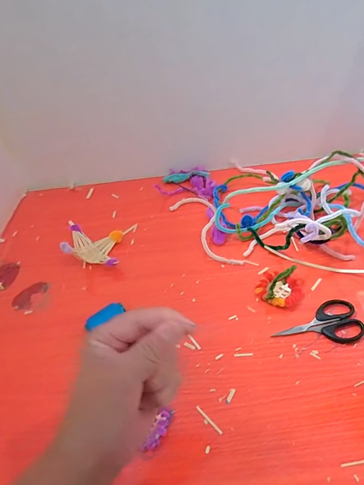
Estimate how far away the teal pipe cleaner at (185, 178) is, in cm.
64.0
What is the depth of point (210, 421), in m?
0.357
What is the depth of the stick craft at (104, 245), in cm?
53.1
